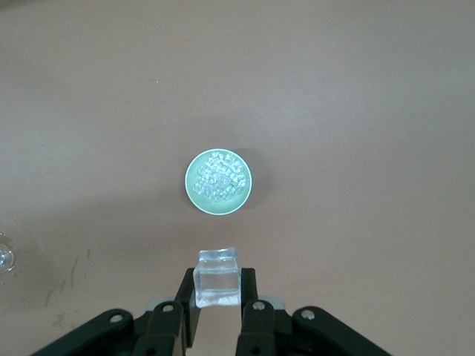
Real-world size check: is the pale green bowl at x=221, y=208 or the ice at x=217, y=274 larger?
the pale green bowl
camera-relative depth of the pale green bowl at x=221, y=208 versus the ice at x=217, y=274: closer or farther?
farther
